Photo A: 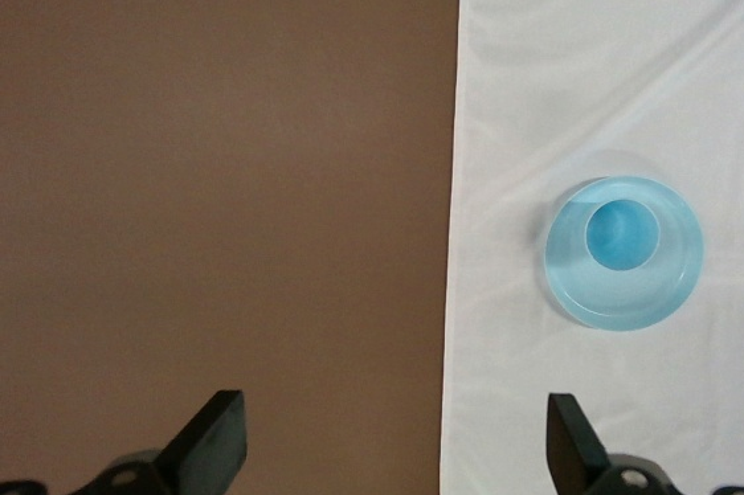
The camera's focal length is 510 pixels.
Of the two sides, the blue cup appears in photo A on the right.
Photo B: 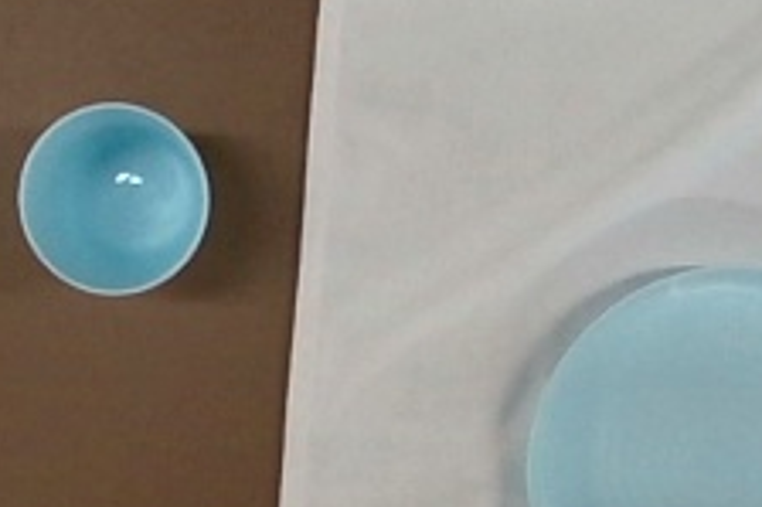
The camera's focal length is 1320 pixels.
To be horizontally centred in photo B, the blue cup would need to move right.
